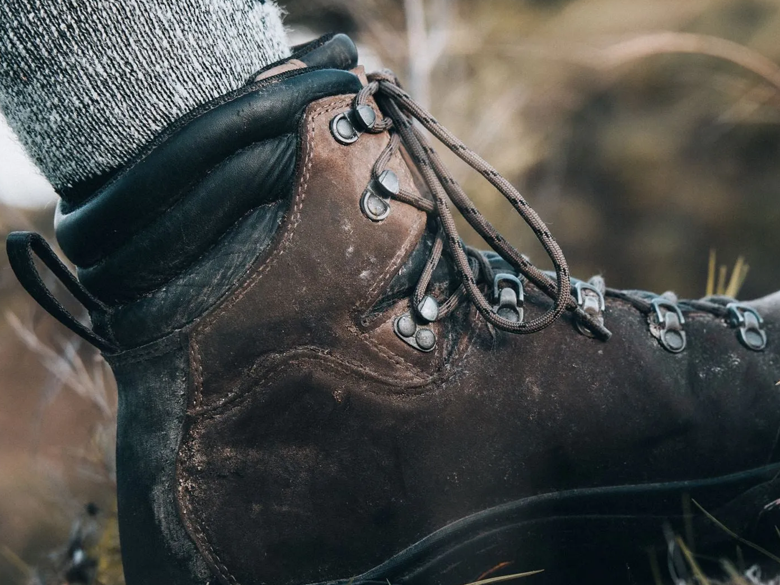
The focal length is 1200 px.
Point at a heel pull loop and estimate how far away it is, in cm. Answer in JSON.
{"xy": [41, 291], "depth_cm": 40.6}
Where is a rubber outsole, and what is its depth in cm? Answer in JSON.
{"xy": [521, 546], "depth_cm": 43.1}
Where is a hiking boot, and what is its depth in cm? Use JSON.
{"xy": [415, 365], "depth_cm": 41.5}
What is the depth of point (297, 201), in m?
0.403
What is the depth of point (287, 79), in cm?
40.8
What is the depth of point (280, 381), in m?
0.404
